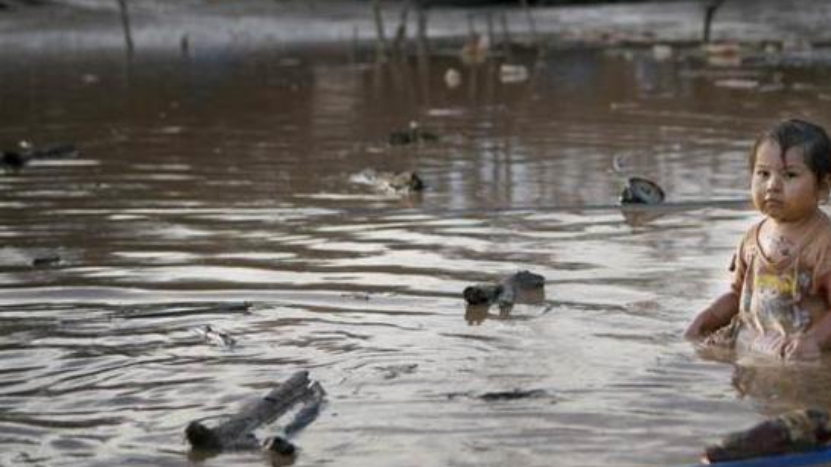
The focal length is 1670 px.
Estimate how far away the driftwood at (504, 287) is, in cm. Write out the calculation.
Endpoints: (462, 297), (545, 281)
True span: about 29.5 cm
Span in pixels = sqrt((545 - 462)^2 + (297 - 281)^2) = 85 px
Distance = focal length * true span / span in pixels = 1670 * 29.5 / 85 = 579.6 cm
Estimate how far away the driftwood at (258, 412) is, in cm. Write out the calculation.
Endpoints: (192, 450), (324, 388)
True span: about 36.0 cm
Span in pixels = sqrt((324 - 192)^2 + (450 - 388)^2) = 146 px
Distance = focal length * true span / span in pixels = 1670 * 36.0 / 146 = 411.8 cm
